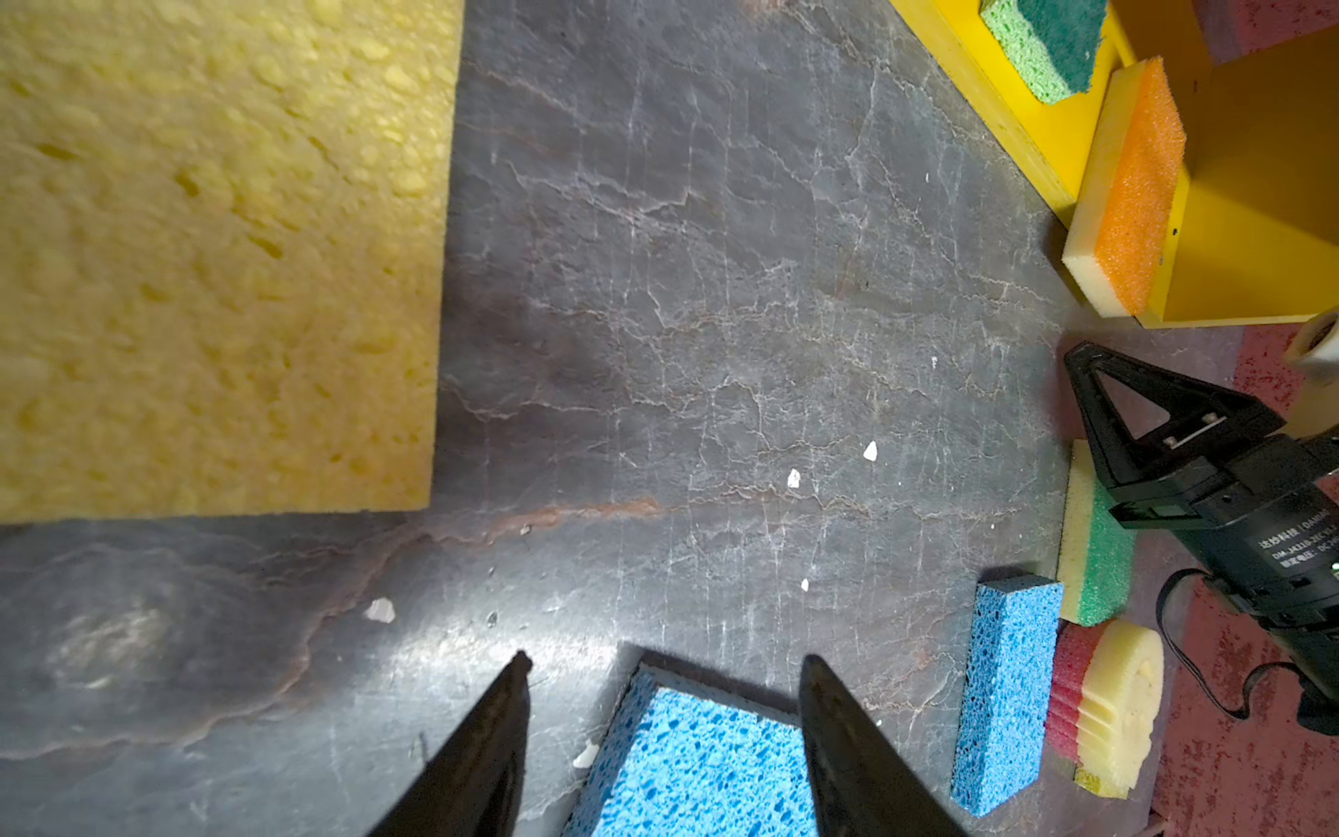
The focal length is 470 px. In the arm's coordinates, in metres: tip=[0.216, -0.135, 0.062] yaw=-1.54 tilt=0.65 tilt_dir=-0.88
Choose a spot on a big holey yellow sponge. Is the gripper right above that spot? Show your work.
Big holey yellow sponge: at (217, 246)
Going straight down, the gripper lands at: (564, 582)
Error right in the picture ≈ -0.069 m
Error up in the picture ≈ 0.080 m
Picture right, in the arm's axes = (cos(yaw), sin(yaw)) = (cos(-1.54), sin(-1.54)) = (0.031, -1.000)
Picture up, in the arm's axes = (-sin(yaw), cos(yaw)) = (1.000, 0.031)
Move = error right × picture right + error up × picture up = -0.069 × (0.031, -1.000) + 0.080 × (1.000, 0.031) = (0.078, 0.071) m
Target = tip + move = (0.216, -0.135) + (0.078, 0.071) = (0.294, -0.064) m
Distance to move = √(0.078² + 0.071²) = 0.105 m
Lined up (within 0.02 m)? 0.105 ≥ 0.02, so no
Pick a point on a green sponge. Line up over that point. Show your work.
Green sponge: at (1098, 549)
Going straight down, the gripper lands at: (564, 582)
Error right in the picture ≈ 0.368 m
Error up in the picture ≈ -0.054 m (measured in the arm's xy plane; from this camera angle, the point appears above the landing spot)
Picture right, in the arm's axes = (cos(yaw), sin(yaw)) = (cos(-1.54), sin(-1.54)) = (0.031, -1.000)
Picture up, in the arm's axes = (-sin(yaw), cos(yaw)) = (1.000, 0.031)
Move = error right × picture right + error up × picture up = 0.368 × (0.031, -1.000) + (-0.054) × (1.000, 0.031) = (-0.043, -0.370) m
Target = tip + move = (0.216, -0.135) + (-0.043, -0.370) = (0.173, -0.505) m
Distance to move = √((-0.043)² + (-0.370)²) = 0.372 m
Lined up already (within 0.02 m)? 0.372 ≥ 0.02, so no
